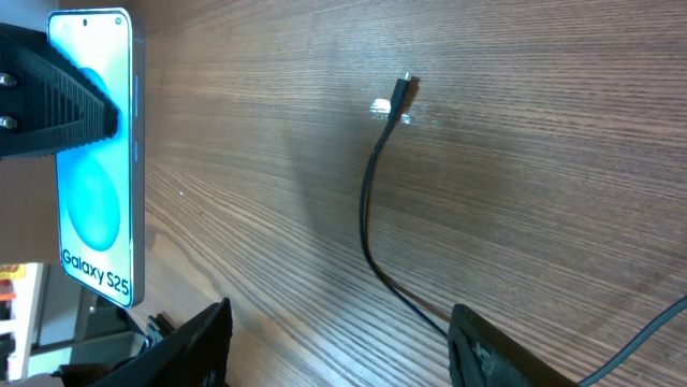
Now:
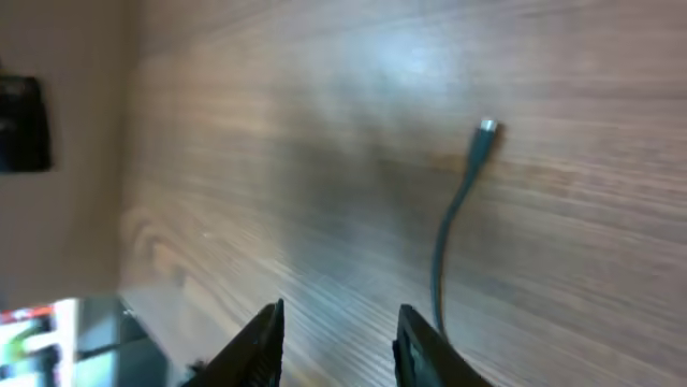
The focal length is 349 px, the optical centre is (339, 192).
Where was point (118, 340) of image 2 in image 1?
[79, 336]
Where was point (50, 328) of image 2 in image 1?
[10, 317]
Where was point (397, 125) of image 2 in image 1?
[343, 83]
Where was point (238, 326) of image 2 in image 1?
[201, 273]
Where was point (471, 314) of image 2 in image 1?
[387, 228]
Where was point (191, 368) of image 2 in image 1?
[153, 319]
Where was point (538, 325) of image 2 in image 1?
[433, 229]
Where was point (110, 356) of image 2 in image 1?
[69, 350]
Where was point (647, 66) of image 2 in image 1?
[507, 30]
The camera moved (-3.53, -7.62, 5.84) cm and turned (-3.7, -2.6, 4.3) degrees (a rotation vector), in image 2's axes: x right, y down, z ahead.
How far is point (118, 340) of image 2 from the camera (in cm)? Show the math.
Match in image 1: (79, 336)
Lens distortion: small
With the camera's turn undone = (79, 336) rotated by (3.7, 2.6, -4.3) degrees = (119, 324)
Disparity in y = 324 - 340 = -16 px
Pixels from centre = 324 - 192 = 132 px
Depth = (focal length * move down - pixels from centre * move ahead) / disparity = (349 * (-7.62) - 132 * 5.84) / (-16) = (-2659.38 - 770.88) / (-16) = -3430.26 / (-16) = 214.4 cm
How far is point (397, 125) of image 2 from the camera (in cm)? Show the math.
Match in image 1: (343, 83)
Lens distortion: small
With the camera's turn undone = (343, 83) rotated by (3.7, 2.6, -4.3) degrees = (350, 57)
Disparity in y = 57 - 125 = -68 px
Pixels from centre = 57 - 192 = -135 px
Depth = (focal length * move down - pixels from centre * move ahead) / disparity = (349 * (-7.62) - (-135) * 5.84) / (-68) = (-2659.38 - (-788.4)) / (-68) = -1870.98 / (-68) = 27.5 cm
